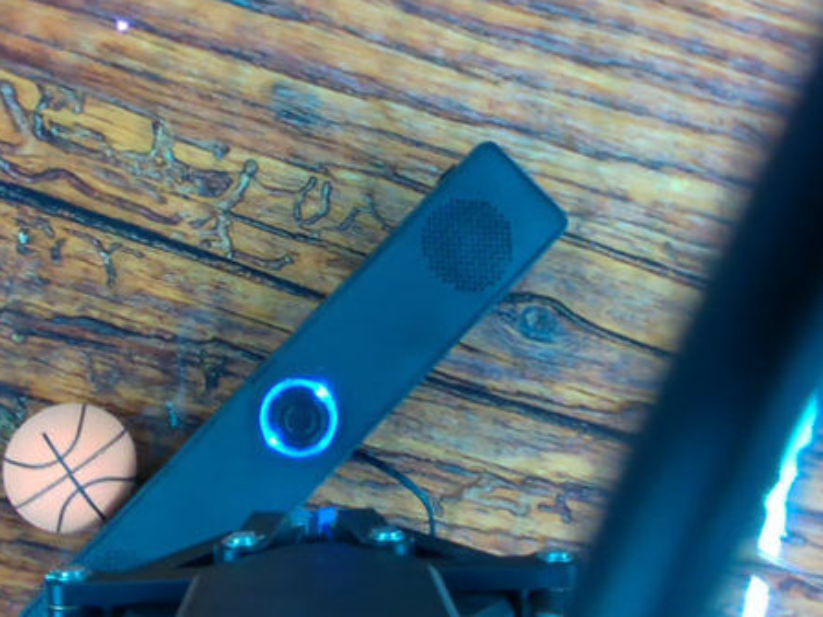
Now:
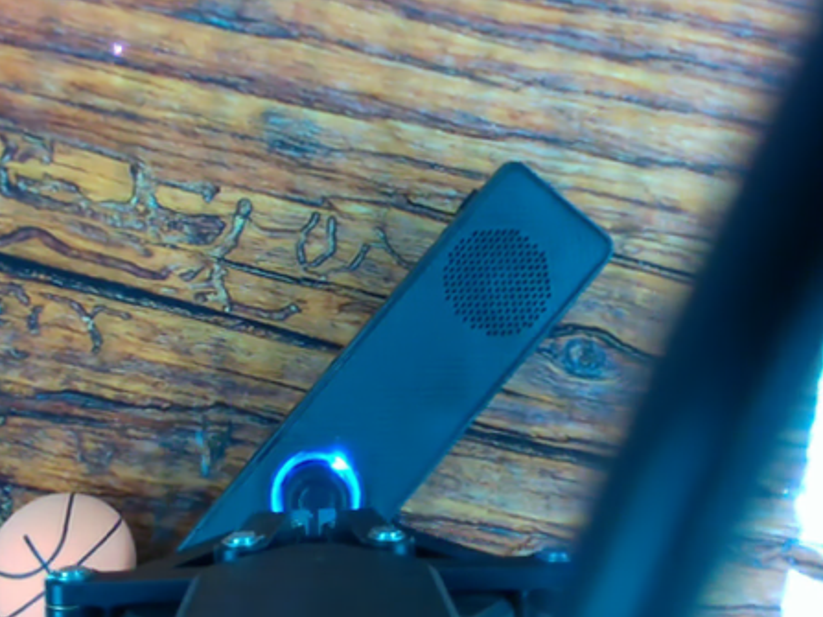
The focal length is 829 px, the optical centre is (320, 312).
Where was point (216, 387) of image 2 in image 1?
[214, 324]
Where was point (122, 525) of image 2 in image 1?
[126, 435]
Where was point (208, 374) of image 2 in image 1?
[208, 312]
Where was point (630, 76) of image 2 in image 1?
[595, 79]
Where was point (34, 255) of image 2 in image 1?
[60, 193]
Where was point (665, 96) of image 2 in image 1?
[624, 99]
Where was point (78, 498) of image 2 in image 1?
[89, 408]
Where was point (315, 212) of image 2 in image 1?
[313, 176]
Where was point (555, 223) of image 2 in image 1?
[519, 198]
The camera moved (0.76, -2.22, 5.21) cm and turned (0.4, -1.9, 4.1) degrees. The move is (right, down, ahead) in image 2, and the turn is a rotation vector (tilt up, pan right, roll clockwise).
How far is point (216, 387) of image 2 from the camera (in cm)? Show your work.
Match in image 1: (214, 324)
Lens distortion: small
Without the rotation = (214, 324) rotated by (-0.4, 1.9, -4.1) degrees = (243, 336)
Parallax in y = 336 − 387 = -51 px
Pixels from centre = 336 − 312 = 24 px
Depth = (focal length × move down − pixels from centre × move ahead) / parallax = (829 × (-2.22) − 24 × 5.21) / (-51) = (-1840.38 − 125.04) / (-51) = -1965.42 / (-51) = 38.5 cm
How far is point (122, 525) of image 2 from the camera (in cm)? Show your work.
Match in image 1: (126, 435)
Lens distortion: small
Without the rotation = (126, 435) rotated by (-0.4, 1.9, -4.1) degrees = (164, 453)
Parallax in y = 453 − 525 = -72 px
Pixels from centre = 453 − 312 = 141 px
Depth = (focal length × move down − pixels from centre × move ahead) / parallax = (829 × (-2.22) − 141 × 5.21) / (-72) = (-1840.38 − 734.61) / (-72) = -2574.99 / (-72) = 35.8 cm
